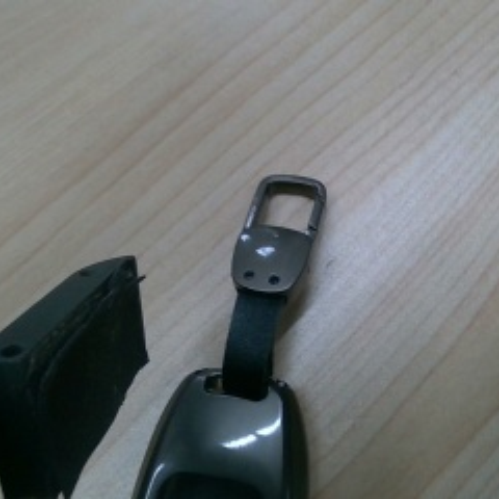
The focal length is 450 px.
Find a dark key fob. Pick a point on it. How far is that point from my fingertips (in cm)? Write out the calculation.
Where the fingertips would meet: at (327, 279), depth ≈ 11.4 cm
Dark key fob: at (229, 448), depth ≈ 10.3 cm
Ahead = object depth − fingertip depth = 10.3 − 11.4 = -1.1 cm
Right of the fingertips ≈ -2.3 cm
Down from the fingertips ≈ 3.8 cm
Distance = √(ahead² + right² + down²) = √((-1.1)² + (-2.3)² + 3.8²) = 4.6 cm
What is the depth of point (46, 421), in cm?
6.3
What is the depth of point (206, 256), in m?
0.139
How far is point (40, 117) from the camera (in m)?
0.163
